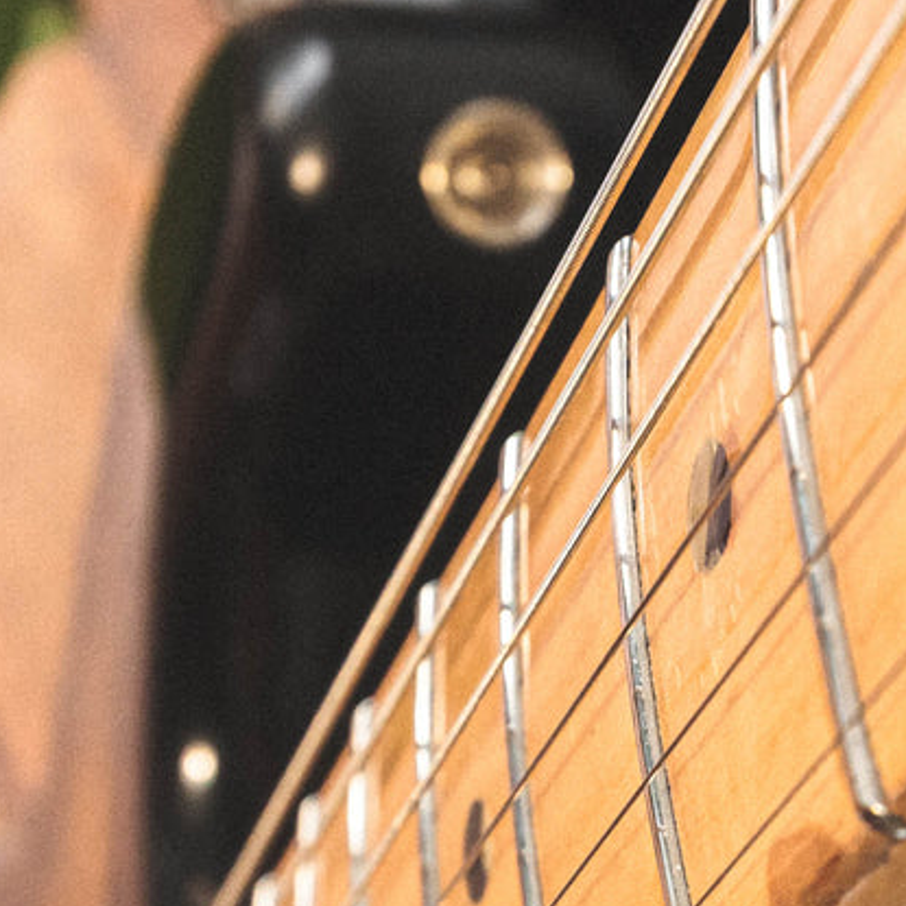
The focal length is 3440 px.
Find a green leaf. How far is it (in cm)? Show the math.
Pixel: (191, 206)
Edges: (164, 389), (236, 31)
Size in the image = sqrt((236 - 164)^2 + (389 - 31)^2) = 365 px
Actual size ≈ 4.0 cm
Distance = focal length * actual size / size in the image = 3440 * 4.0 / 365 = 37.7 cm
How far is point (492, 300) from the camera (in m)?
0.364
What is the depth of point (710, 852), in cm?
22.1
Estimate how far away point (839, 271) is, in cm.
21.0
